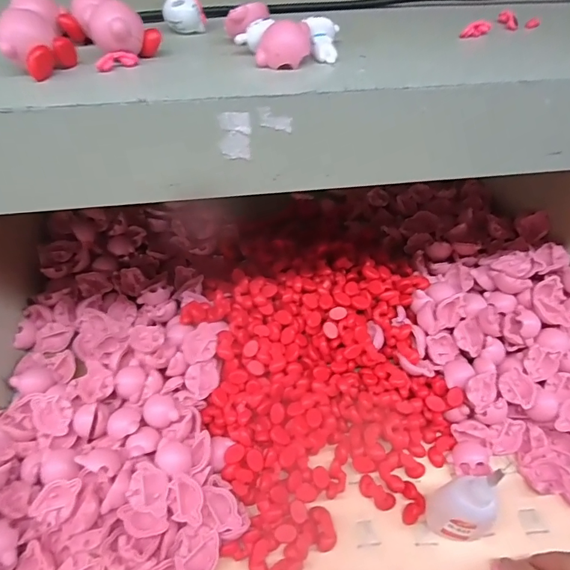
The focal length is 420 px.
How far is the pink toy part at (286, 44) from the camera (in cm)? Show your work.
Endpoints: (256, 48), (311, 48)
Real size: about 3.2 cm
Size in pixels = 311 - 256 = 55 px
Depth = focal length * real size / size in pixels = 420 * 3.2 / 55 = 24.4 cm
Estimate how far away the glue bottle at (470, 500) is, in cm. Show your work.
Endpoints: (426, 506), (499, 506)
Real size: about 5.1 cm
Size in pixels = 499 - 426 = 73 px
Depth = focal length * real size / size in pixels = 420 * 5.1 / 73 = 29.3 cm
